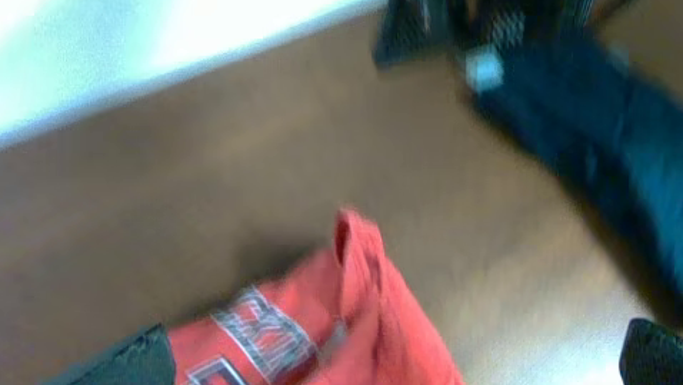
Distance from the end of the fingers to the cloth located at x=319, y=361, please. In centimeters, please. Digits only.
29.4
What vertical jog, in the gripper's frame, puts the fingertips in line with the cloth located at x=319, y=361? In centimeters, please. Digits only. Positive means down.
21.3
